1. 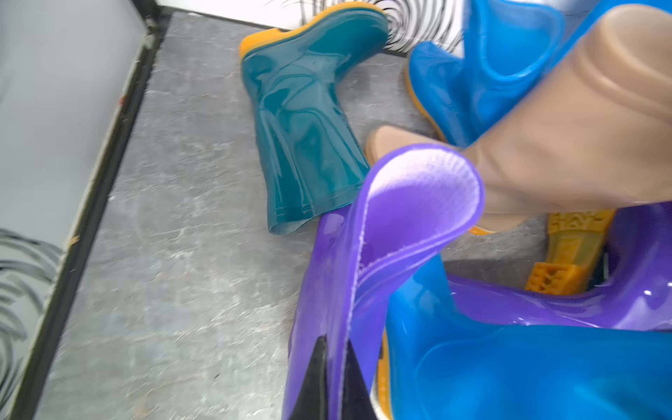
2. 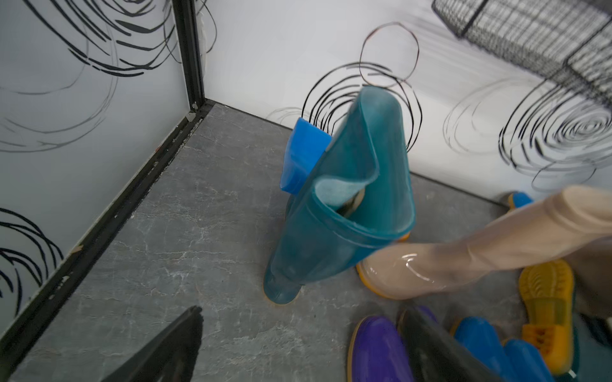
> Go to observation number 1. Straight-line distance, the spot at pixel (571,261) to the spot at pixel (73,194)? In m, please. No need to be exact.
0.71 m
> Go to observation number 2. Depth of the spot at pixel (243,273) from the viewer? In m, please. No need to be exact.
0.34 m
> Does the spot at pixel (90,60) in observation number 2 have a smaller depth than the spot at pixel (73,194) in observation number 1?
Yes
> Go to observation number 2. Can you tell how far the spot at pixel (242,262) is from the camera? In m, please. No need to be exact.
0.35 m
